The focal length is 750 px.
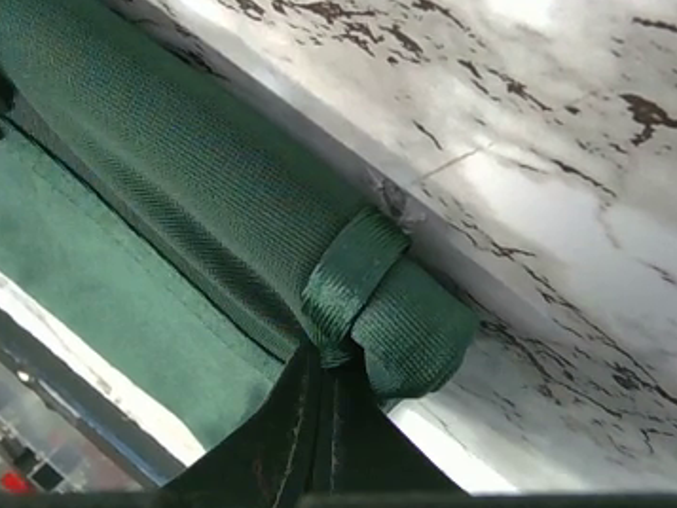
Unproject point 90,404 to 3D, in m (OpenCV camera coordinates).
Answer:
(-0.138, 0.084, 0.415)

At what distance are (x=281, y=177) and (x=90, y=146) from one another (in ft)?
0.161

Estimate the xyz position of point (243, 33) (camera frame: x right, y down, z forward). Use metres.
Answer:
(-0.013, -0.031, 0.105)

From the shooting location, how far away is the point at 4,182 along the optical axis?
0.199m

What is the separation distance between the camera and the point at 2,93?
12.1 centimetres

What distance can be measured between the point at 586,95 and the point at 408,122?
26mm

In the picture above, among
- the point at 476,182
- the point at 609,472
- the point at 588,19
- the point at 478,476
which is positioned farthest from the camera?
the point at 478,476

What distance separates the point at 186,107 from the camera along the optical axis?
0.383 ft

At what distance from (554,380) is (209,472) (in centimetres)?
5.6

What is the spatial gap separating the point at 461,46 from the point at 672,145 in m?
0.025

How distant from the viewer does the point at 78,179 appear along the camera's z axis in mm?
171

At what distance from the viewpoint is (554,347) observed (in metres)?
0.108

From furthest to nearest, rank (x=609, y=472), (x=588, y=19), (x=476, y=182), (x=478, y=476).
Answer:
1. (x=478, y=476)
2. (x=609, y=472)
3. (x=476, y=182)
4. (x=588, y=19)

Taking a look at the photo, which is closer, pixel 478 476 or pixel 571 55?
pixel 571 55

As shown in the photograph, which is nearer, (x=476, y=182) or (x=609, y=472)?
(x=476, y=182)

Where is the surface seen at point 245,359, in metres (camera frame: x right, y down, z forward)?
(-0.021, 0.024, 0.172)

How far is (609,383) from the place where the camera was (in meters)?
0.105

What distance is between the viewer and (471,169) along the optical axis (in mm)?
94

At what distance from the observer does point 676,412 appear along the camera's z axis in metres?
0.100

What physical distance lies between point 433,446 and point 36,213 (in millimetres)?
119

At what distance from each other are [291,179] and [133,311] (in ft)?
0.328

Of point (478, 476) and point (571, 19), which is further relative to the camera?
point (478, 476)

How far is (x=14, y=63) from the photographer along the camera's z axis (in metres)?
0.129
